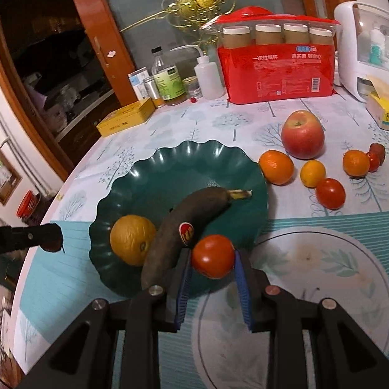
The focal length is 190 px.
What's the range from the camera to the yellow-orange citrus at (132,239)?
18.0 centimeters

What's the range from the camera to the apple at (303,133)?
21.0 centimeters

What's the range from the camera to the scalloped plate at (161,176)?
30.0 centimeters

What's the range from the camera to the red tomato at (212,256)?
11.0 centimeters

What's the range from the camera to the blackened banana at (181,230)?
18.3 centimeters

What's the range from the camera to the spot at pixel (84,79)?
165.7 centimeters

